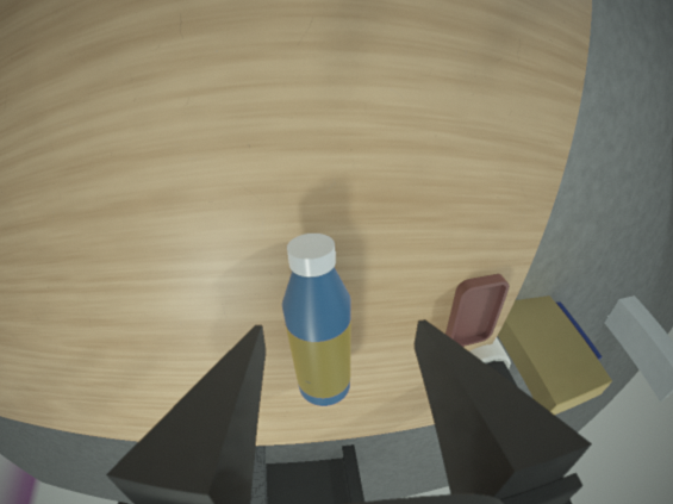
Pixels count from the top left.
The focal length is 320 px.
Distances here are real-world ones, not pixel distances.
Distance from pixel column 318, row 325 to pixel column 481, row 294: 16.9cm
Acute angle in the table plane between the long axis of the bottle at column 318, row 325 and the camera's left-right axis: 88 degrees
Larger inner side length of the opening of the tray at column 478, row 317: 7.7cm
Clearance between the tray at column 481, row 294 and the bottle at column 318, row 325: 10.3cm
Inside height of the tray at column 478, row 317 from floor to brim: 0.8cm
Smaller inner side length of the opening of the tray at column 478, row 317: 4.6cm
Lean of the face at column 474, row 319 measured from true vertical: 90 degrees
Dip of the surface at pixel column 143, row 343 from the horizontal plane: 0 degrees
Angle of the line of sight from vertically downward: 35 degrees
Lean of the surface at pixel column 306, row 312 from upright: 60 degrees
